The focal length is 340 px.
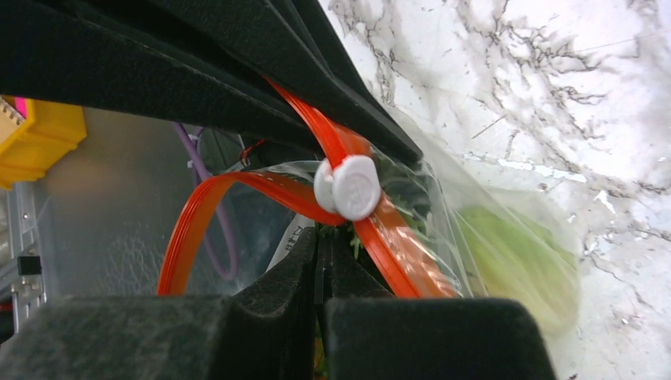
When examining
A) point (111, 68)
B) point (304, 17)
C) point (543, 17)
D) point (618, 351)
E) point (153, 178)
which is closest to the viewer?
point (111, 68)

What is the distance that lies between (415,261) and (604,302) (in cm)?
23.7

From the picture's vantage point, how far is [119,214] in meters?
0.475

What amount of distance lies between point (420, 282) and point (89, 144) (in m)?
0.619

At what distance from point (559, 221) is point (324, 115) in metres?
0.245

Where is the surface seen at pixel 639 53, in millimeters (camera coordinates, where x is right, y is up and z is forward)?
(225, 103, 253)

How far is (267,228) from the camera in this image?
36.5cm

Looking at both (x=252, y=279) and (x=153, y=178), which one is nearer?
(x=252, y=279)

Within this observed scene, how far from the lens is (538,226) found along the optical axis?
0.864 ft

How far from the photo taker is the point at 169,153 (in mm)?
449

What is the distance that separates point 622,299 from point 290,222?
0.277 meters

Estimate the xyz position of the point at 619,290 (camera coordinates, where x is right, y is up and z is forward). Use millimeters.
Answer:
(196, -68, 237)

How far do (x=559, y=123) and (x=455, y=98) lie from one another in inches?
3.32

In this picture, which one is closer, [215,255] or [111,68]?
[111,68]

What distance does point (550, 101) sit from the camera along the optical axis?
0.273 m

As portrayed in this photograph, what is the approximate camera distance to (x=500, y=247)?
0.269 meters

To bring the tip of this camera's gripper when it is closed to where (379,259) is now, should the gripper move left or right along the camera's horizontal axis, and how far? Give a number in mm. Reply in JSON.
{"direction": "right", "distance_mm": 17}

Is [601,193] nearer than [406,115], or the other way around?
[601,193]

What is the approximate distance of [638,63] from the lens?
0.827ft

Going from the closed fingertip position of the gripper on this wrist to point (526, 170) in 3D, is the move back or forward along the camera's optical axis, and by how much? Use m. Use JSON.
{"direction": "forward", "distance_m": 0.124}

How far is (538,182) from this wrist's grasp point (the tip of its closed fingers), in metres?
0.204

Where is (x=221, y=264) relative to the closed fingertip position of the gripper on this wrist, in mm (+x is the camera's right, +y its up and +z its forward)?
(-124, -62, 234)

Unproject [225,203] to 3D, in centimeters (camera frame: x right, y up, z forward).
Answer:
(-13.0, -1.2, 39.6)

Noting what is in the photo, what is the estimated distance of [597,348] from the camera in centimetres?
23.7

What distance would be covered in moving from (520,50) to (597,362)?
0.246m

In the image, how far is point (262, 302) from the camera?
0.238 ft

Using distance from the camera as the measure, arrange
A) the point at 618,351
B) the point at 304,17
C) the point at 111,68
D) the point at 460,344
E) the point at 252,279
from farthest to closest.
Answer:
the point at 252,279
the point at 618,351
the point at 304,17
the point at 111,68
the point at 460,344
